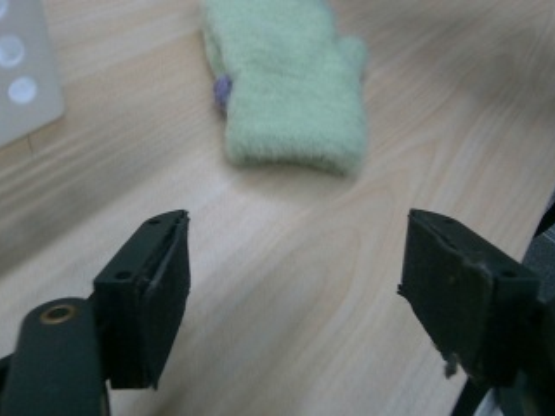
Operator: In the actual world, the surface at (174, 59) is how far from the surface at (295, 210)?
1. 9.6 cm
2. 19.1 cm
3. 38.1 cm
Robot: 1
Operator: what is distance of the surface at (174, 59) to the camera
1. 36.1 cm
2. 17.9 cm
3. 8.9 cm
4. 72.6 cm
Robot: 2
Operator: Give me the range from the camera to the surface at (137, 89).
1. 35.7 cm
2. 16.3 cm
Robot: 2
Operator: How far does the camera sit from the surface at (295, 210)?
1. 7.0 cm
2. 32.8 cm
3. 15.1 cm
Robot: 3
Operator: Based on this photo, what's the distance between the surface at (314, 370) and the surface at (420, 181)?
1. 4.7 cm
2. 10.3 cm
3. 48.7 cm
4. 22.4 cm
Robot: 2
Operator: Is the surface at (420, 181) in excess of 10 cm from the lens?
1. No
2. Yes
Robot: 2
